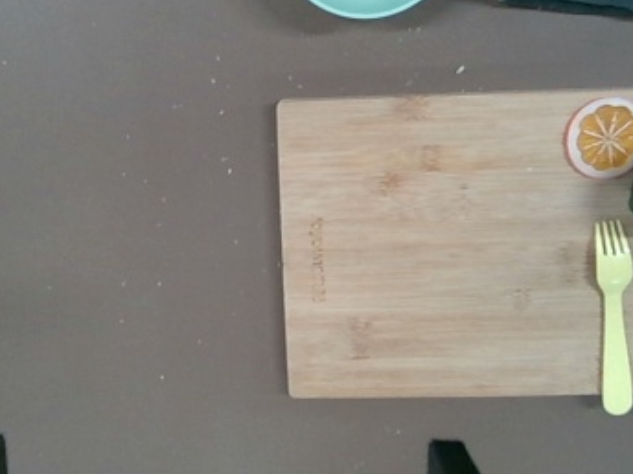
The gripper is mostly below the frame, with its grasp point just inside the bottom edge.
What is the up/down distance the TCP must travel in the tool frame to align with the orange slice @ column 608, row 135, in cm? Return JSON. Positive means down. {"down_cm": -6.5}
does the cutting board @ column 437, row 214 fall within 20 cm of gripper tips
Return JSON. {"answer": false}
the fork @ column 611, row 250 less than 30 cm from the end effector fingertips
Return JSON. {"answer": false}
